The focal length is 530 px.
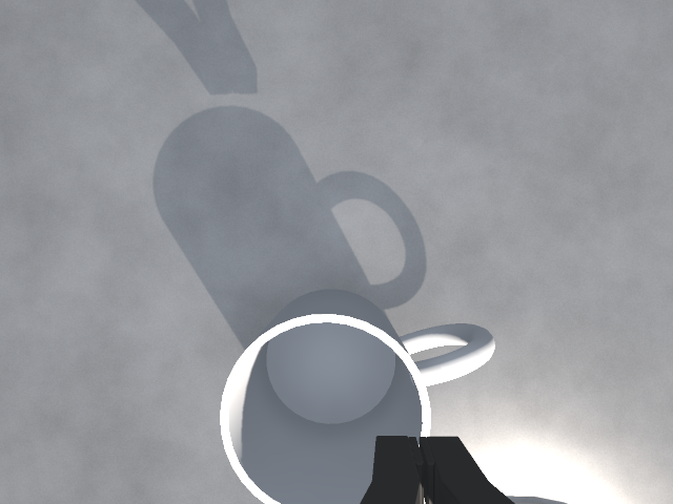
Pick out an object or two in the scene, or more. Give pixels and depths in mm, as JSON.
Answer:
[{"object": "mug", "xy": [332, 396], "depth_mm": 283}]

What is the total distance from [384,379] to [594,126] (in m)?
0.176

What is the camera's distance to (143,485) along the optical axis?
289mm

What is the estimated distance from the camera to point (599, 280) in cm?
28.4

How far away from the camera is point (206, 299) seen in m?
0.287

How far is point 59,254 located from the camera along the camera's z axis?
0.287 meters

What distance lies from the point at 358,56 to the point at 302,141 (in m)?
0.054

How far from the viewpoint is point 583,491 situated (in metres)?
0.287

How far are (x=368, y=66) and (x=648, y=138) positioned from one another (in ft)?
0.505

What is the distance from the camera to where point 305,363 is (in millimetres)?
283

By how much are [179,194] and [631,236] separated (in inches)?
9.60

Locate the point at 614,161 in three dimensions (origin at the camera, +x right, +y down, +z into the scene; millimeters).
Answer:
(149, -49, 283)

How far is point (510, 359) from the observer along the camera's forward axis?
0.286 m

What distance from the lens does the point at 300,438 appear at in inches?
10.02

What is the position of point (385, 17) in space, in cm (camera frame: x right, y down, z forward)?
(2.6, -12.5, 28.3)
